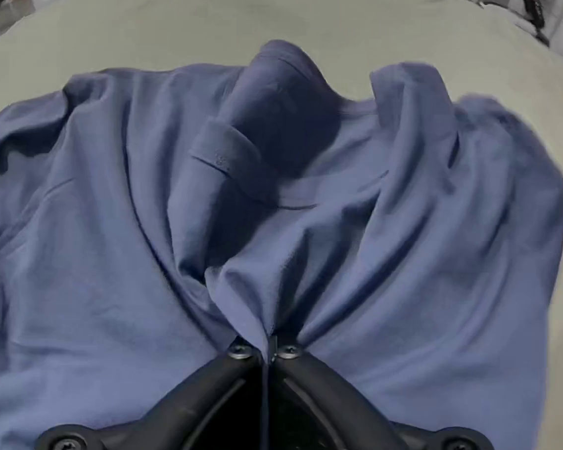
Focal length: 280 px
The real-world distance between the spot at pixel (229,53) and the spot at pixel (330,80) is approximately 3 in.
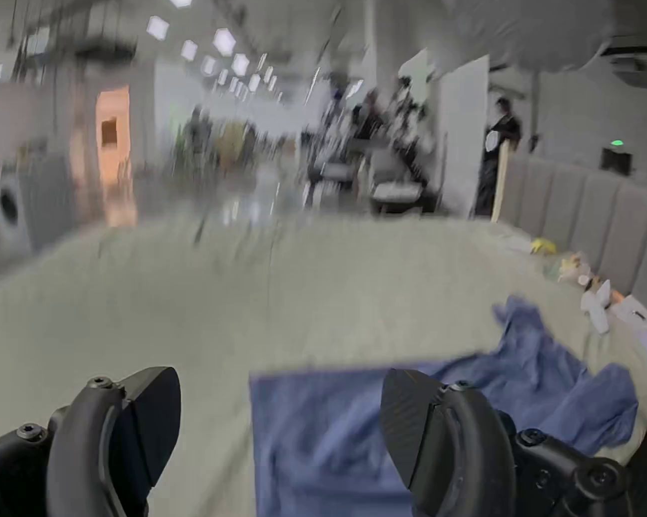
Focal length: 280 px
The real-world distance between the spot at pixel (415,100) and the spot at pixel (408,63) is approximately 75 in.
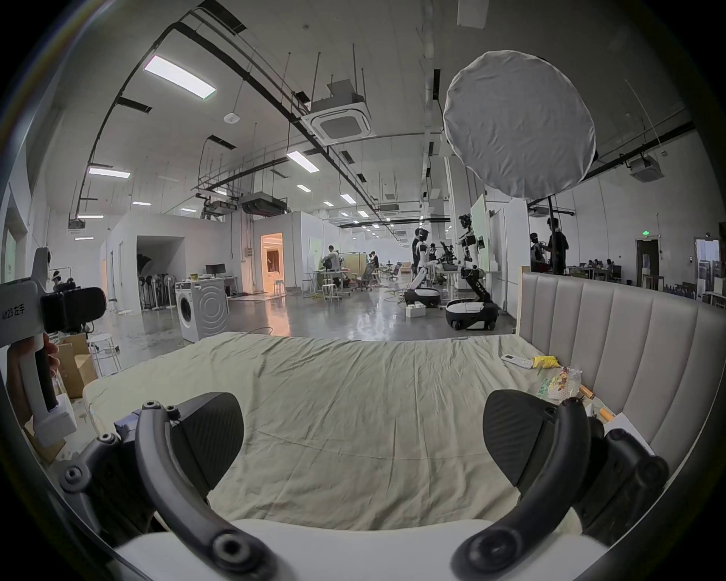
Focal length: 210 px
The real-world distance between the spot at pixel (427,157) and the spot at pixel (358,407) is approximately 288 in.
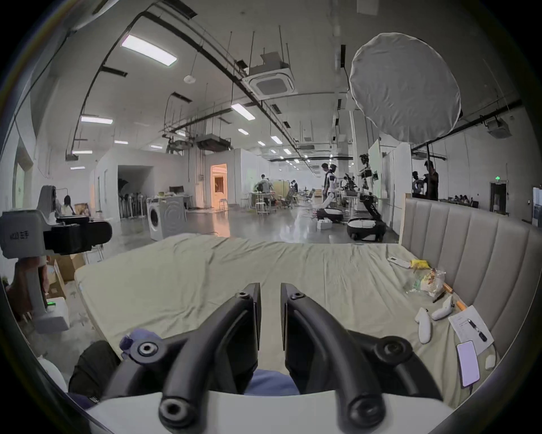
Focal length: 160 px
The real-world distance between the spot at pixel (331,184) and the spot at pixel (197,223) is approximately 156 in.
